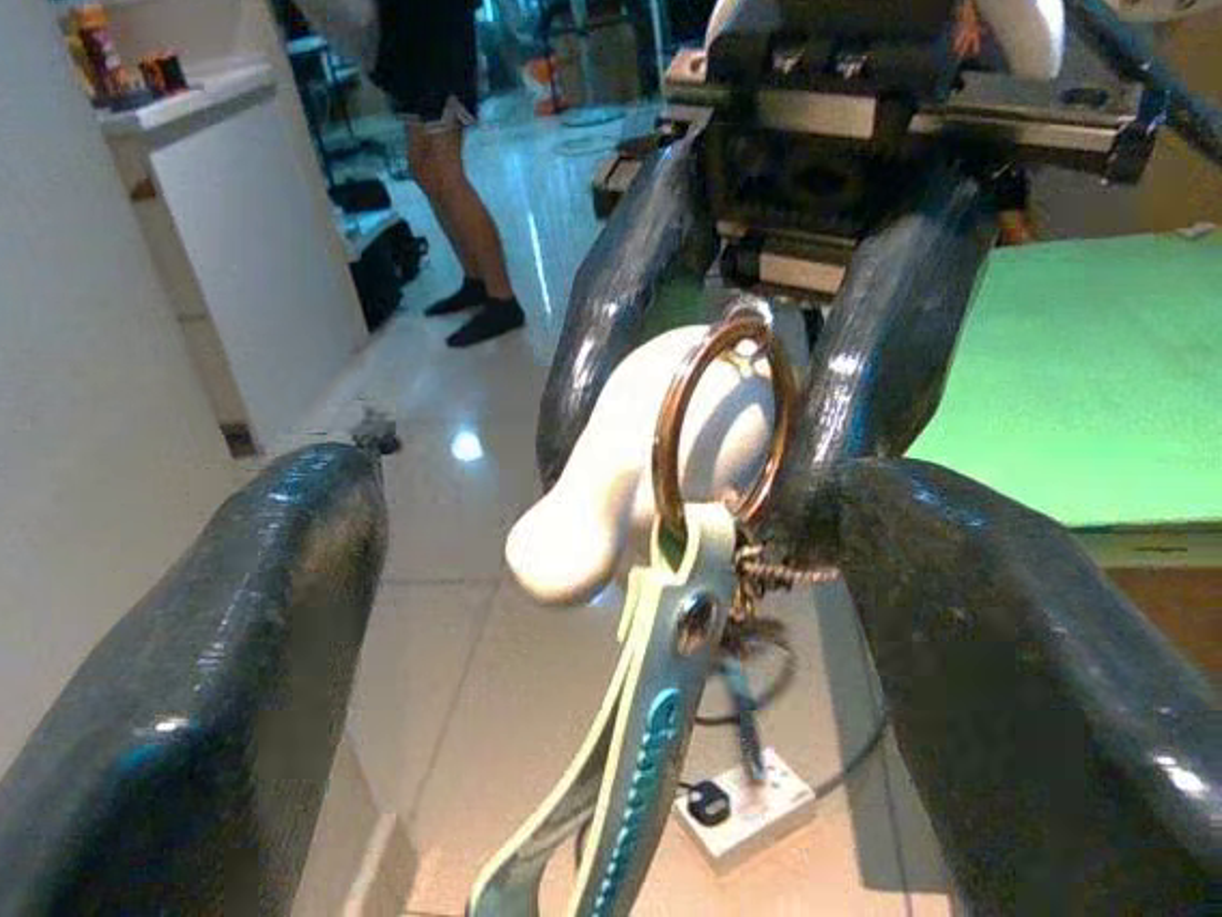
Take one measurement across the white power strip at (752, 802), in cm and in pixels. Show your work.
Physical size ≈ 12.9 cm
Edge pixels: (696, 838), (796, 776)
Apparent size = √((796 - 696)² + (838 - 776)²) = 118 px
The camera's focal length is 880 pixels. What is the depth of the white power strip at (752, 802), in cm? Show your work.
Distance = focal length · physical size / apparent size = 880 · 12.9 / 118 = 96.2 cm
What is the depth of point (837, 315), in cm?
11.9
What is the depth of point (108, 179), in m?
0.61
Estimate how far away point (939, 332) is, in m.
0.12
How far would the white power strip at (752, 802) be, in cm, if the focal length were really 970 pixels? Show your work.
Distance = focal length · physical size / apparent size = 970 · 12.9 / 118 = 106.0 cm
